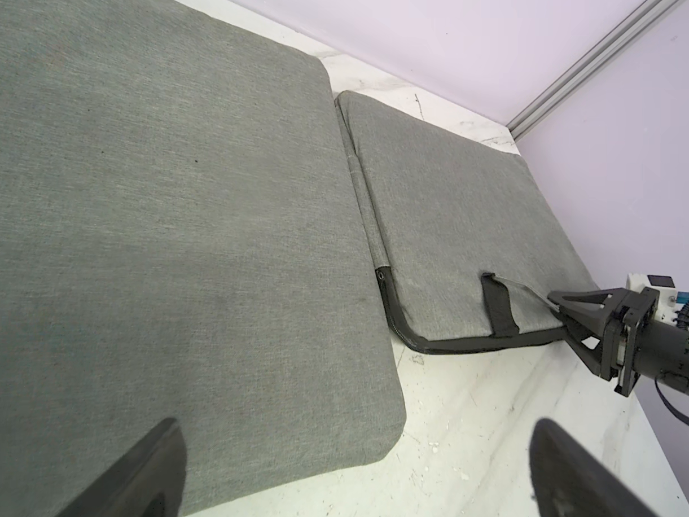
[request] I want to know how far pixel <642, 303> is from the camera. A rough figure will do. Say it as you would aloud.
[reply] Three hundred ninety-nine millimetres.
[request] Tell me the distance from the viewpoint to pixel <428, 410>. A rough figure will do. Say it as you would aloud.
[reply] Three hundred fifty-seven millimetres.
[request] delta depth pixel <623, 126> vs pixel <258, 190>? A rough figure will do. Say it as you would aloud.
[reply] Three hundred sixty-one millimetres.
[request] Which sits closer to the camera, pixel <303, 189> or pixel <442, 180>, in this frame?
[reply] Pixel <303, 189>.
[request] Estimate how far from the lens pixel <260, 294> is. A rough figure will do. Say it as you would aloud.
[reply] Two hundred sixty-seven millimetres.
